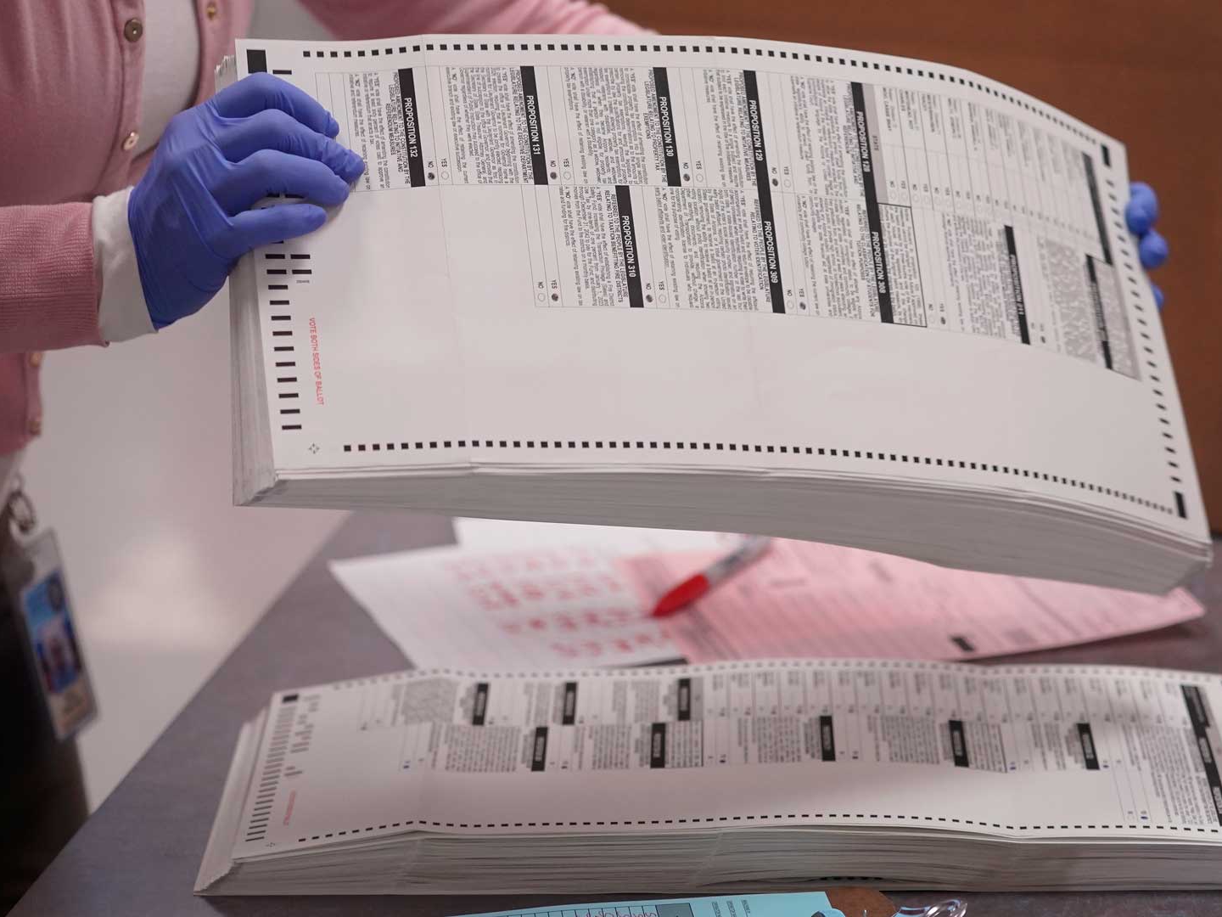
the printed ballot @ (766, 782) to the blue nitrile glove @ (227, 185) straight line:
38.9 cm
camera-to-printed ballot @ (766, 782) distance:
113.4 cm
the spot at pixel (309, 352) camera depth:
102.8 cm
